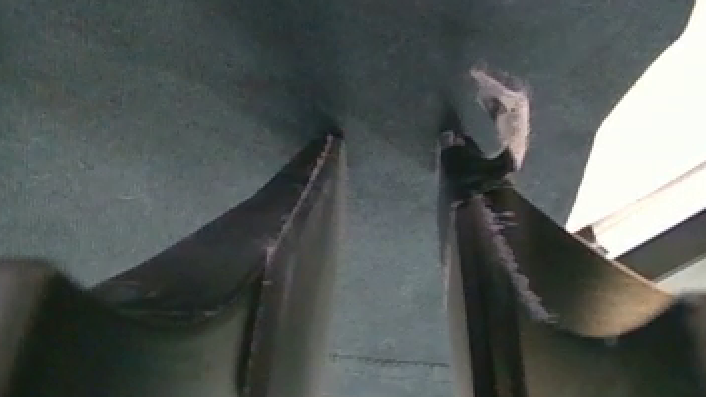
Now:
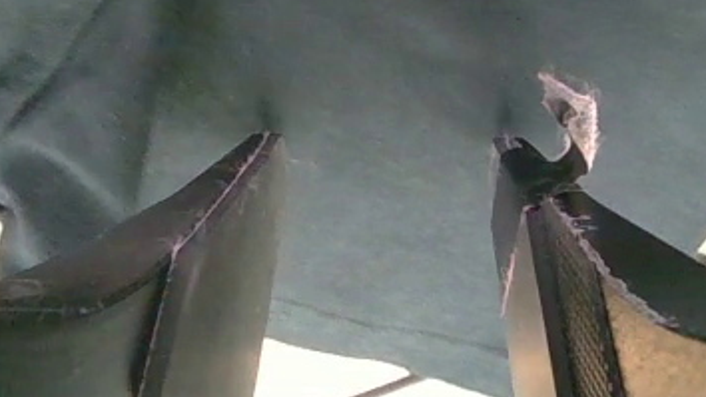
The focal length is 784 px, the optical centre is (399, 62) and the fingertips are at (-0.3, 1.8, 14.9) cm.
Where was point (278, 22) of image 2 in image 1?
[65, 54]
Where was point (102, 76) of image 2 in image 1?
out of view
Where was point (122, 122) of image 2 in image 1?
out of view
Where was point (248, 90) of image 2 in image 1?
[52, 129]
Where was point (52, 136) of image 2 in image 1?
out of view
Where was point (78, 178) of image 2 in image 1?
out of view
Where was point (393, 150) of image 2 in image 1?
[225, 173]
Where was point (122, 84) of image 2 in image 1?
out of view
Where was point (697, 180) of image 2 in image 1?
[540, 170]
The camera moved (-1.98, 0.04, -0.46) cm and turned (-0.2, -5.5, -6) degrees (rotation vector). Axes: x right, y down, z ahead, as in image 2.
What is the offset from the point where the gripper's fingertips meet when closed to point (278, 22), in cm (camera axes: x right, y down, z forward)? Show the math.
Match in image 1: (65, 54)
Lens distortion: small
With the camera's turn undone = (65, 54) rotated by (0.2, 5.5, 6) degrees = (153, 22)
Disparity in x = 153 - 278 = -125 px
Pixels from centre = 153 - 399 = -246 px
Depth = (focal length × move right - pixels from centre × move ahead) / disparity = (784 × (-1.98) - (-246) × (-0.46)) / (-125) = (-1552.32 - 113.16) / (-125) = -1665.48 / (-125) = 13.3 cm
Right of the camera = (x - centre x) × depth / focal length = (278 - 399) × 13.3 / 784 = -2.1 cm
Down from the camera = (y - centre y) × depth / focal length = (22 - 62) × 13.3 / 784 = -0.7 cm
Offset = (right, down, depth) - fingertips = (-2.1, -0.7, 13.3) - (-0.3, 1.8, 14.9) = (-1.8, -2.5, -1.6) cm
Between the fingers? no
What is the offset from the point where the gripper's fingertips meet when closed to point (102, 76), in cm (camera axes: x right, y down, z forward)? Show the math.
Match in image 1: out of view, so can't triangulate
Depth by eye ≈ 13.7 cm
Right of the camera = (x - centre x) × depth / focal length = (102 - 399) × 13.7 / 784 = -5.2 cm
Down from the camera = (y - centre y) × depth / focal length = (76 - 62) × 13.7 / 784 = 0.2 cm
Offset = (right, down, depth) - fingertips = (-5.2, 0.2, 13.7) - (-0.3, 1.8, 14.9) = (-4.9, -1.6, -1.2) cm
Between the fingers? no
